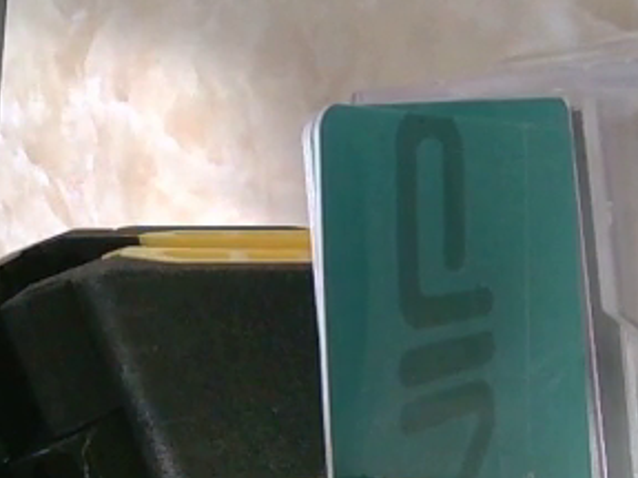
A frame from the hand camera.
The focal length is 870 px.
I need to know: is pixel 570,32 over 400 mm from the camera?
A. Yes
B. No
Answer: B
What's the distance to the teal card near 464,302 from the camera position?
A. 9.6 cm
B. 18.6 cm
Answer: A
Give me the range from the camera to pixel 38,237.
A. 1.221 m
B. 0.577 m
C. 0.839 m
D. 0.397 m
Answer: D
